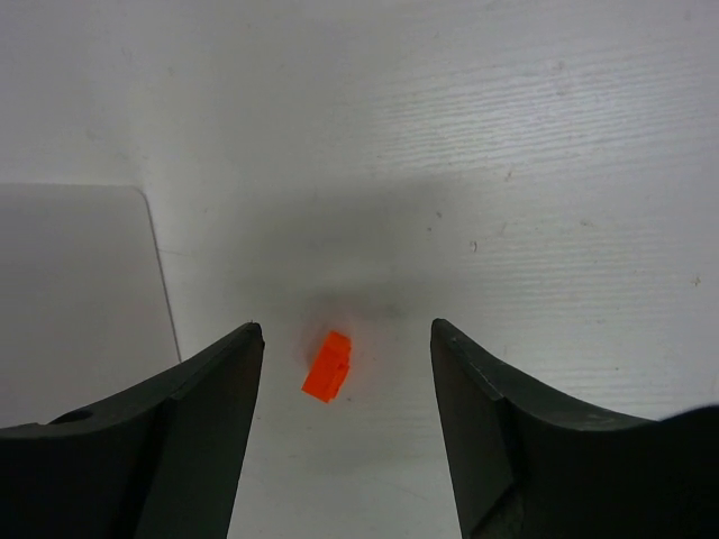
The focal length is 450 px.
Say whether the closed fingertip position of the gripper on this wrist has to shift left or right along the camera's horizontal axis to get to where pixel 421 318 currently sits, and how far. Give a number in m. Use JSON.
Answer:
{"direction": "right", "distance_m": 0.030}

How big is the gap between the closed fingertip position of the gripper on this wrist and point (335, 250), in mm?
46

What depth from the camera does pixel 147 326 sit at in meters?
0.19

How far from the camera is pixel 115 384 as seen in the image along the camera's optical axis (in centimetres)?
17.4

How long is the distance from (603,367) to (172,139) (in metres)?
0.20

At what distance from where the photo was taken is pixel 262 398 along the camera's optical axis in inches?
8.05

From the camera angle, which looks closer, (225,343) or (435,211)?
(225,343)

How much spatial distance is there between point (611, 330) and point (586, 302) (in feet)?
0.05

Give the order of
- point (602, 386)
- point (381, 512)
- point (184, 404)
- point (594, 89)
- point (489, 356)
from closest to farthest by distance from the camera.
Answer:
1. point (184, 404)
2. point (489, 356)
3. point (594, 89)
4. point (602, 386)
5. point (381, 512)

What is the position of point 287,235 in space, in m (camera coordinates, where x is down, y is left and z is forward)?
(-0.016, 0.031, 0.187)

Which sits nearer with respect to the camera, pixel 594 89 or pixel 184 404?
pixel 184 404

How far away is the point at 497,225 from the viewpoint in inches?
6.86

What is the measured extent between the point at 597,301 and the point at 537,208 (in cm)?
4.5

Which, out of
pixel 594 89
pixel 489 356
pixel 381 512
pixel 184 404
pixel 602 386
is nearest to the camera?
pixel 184 404

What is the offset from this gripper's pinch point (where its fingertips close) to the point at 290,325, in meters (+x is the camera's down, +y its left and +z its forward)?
(0.004, 0.026, 0.046)

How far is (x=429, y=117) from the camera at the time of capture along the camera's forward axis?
6.67 inches

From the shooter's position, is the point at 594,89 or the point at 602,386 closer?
the point at 594,89

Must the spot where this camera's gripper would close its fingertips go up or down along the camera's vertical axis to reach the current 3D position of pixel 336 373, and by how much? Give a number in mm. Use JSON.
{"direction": "down", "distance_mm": 22}

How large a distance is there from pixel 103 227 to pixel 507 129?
0.16 meters

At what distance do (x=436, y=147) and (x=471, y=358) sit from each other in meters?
0.10

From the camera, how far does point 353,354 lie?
0.19 m

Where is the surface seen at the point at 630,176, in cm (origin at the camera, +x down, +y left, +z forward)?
(-3.6, -10.0, 16.4)

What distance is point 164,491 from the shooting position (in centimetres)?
7.4

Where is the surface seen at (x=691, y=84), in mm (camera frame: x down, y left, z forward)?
(-67, -117, 155)

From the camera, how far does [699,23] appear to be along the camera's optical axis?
0.15 metres

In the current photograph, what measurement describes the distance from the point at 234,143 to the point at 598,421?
0.541ft

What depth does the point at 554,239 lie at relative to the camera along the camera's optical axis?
0.566 feet
